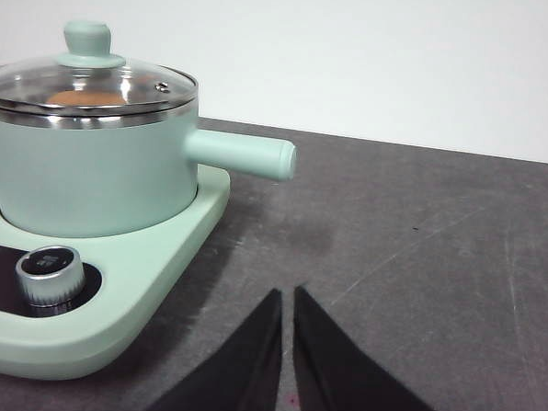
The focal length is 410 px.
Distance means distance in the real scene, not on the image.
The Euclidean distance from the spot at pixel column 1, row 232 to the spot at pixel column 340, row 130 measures 56.4 centimeters.
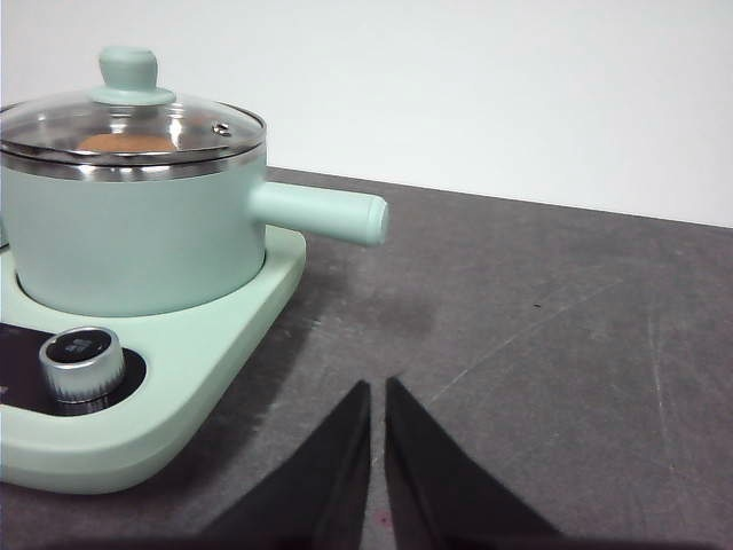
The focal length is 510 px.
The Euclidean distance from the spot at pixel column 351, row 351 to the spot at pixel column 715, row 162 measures 57.9 centimeters.
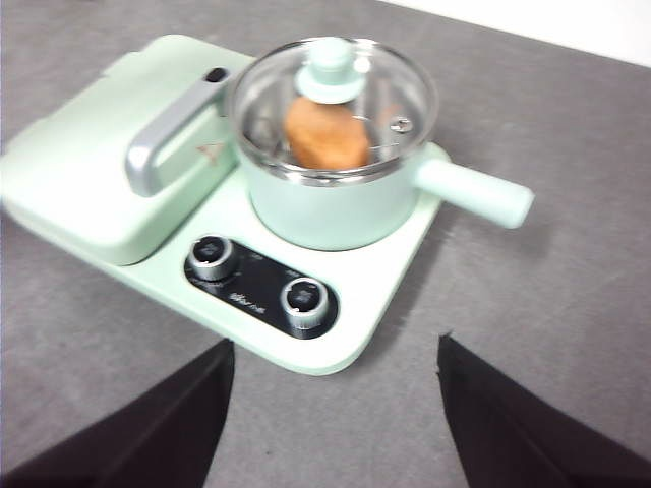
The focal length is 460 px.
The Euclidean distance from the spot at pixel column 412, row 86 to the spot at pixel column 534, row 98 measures 29.5 centimeters.
